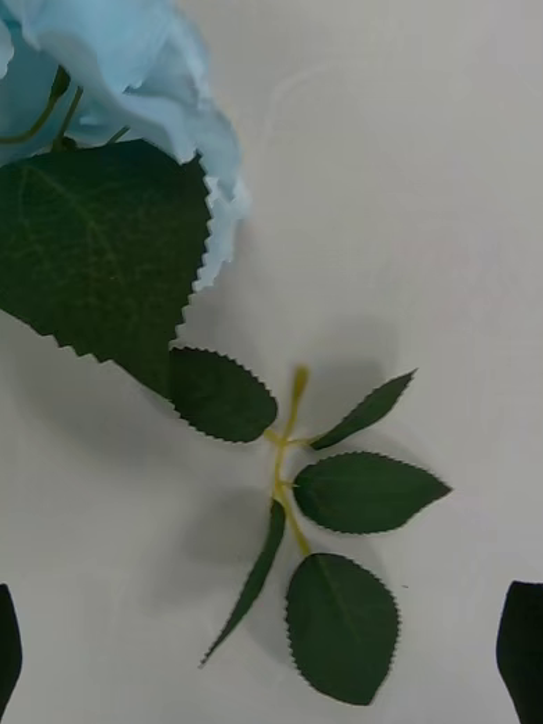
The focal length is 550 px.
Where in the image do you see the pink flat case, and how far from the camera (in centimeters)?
pink flat case not visible
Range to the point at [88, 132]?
17 centimeters
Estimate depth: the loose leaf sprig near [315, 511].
20 centimeters
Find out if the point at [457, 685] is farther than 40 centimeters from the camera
no
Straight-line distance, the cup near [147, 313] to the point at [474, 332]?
not found
